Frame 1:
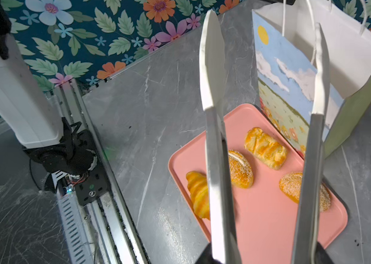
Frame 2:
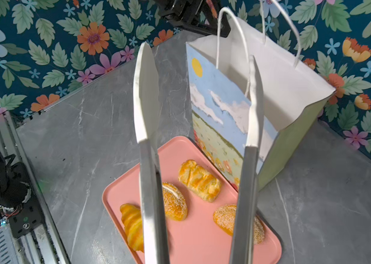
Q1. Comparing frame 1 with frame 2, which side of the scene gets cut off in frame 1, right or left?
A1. Right.

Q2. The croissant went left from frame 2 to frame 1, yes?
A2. No.

